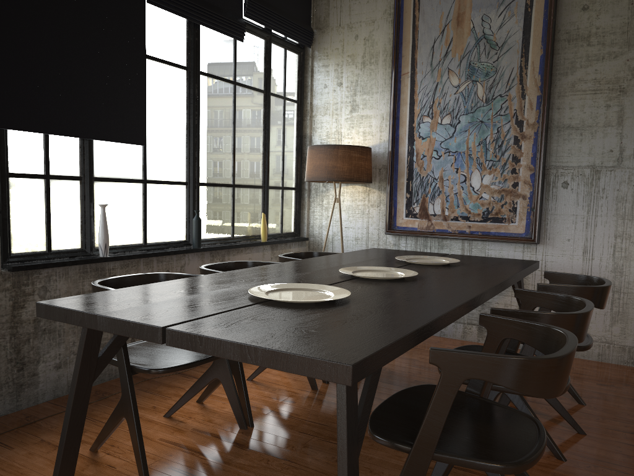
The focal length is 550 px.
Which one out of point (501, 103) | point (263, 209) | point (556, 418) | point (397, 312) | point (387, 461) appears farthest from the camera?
point (263, 209)

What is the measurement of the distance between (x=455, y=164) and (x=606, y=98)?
58.9 inches

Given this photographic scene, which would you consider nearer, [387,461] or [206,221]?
[387,461]

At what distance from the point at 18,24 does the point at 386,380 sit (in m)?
3.72

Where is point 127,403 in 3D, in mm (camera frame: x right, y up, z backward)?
(-998, -778, -2887)

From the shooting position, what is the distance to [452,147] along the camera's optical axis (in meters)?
5.82

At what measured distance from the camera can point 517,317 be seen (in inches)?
106

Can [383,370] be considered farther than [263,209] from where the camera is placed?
No

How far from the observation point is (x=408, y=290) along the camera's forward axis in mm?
3082

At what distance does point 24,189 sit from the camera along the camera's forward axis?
12.4 feet

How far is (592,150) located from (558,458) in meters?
3.17

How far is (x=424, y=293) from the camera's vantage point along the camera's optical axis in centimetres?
302

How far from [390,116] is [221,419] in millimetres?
3840

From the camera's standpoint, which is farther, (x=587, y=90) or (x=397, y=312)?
(x=587, y=90)

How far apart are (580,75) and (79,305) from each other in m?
4.90

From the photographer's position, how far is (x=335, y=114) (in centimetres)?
655

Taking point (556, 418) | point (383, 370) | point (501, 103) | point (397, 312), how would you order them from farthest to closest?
point (501, 103) > point (383, 370) > point (556, 418) > point (397, 312)

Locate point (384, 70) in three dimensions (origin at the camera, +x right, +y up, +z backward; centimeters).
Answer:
(77, 209, -620)

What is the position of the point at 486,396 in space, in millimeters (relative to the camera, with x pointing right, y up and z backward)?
(855, -710, -2772)

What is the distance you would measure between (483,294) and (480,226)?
2.78 m

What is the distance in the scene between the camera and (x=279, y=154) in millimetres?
6373

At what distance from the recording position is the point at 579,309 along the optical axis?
3.05 m

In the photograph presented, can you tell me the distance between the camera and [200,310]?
2.42 m
